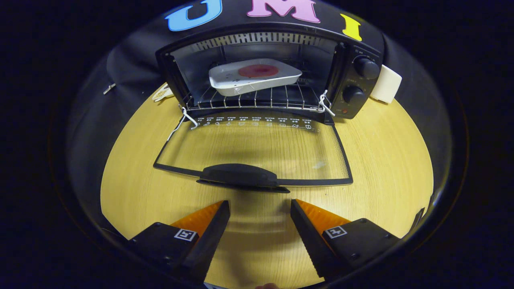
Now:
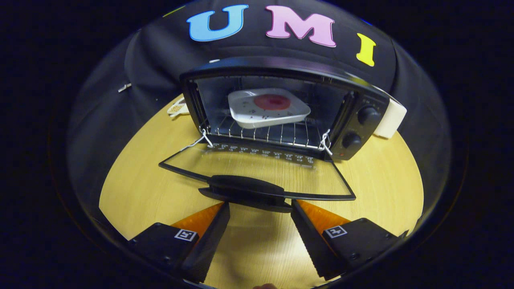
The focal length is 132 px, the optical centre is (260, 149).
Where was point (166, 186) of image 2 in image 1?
[154, 172]
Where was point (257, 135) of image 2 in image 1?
[243, 102]
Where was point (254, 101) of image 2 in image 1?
[238, 72]
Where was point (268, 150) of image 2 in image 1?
[258, 116]
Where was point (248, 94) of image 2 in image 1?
[232, 67]
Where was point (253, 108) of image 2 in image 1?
[237, 77]
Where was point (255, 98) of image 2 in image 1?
[239, 70]
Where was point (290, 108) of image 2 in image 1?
[279, 74]
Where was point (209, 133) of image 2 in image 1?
[189, 109]
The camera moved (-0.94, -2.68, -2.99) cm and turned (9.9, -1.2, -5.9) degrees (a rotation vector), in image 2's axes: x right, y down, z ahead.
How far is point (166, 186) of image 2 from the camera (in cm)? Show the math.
Same point in image 1: (154, 172)
Lens distortion: too large to triangulate
Depth ≈ 21.7 cm
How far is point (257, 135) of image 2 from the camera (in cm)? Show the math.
Same point in image 1: (243, 102)
Lens distortion: too large to triangulate
Depth ≈ 24.6 cm
